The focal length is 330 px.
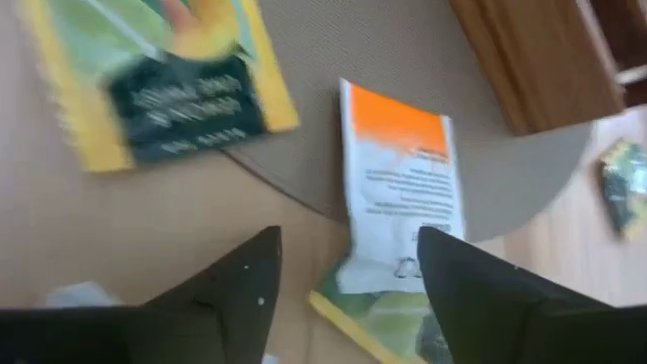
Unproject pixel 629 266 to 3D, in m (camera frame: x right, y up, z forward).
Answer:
(0.232, -0.064, 0.250)

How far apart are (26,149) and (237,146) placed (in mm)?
55

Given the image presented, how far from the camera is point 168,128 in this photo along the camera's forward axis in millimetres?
98

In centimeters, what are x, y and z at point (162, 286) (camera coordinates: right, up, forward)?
(-4.8, -3.1, 9.8)

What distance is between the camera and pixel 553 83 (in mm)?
162

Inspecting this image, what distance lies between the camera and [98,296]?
0.09 meters

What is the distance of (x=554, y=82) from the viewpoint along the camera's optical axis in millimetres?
161

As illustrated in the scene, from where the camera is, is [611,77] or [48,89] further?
[611,77]

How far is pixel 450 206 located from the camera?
0.14 metres

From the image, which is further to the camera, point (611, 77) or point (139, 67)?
point (611, 77)

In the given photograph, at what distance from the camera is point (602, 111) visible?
6.05 inches

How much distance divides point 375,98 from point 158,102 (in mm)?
79

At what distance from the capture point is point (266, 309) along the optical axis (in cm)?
8.5

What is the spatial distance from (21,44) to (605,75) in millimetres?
214

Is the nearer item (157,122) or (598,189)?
(157,122)

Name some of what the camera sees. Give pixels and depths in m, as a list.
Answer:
- dark label panel [161,77]: 0.098 m
- orange-and-white tea packet [399,187]: 0.133 m

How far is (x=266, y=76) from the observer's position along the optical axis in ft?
0.38

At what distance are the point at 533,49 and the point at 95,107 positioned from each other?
0.603 feet
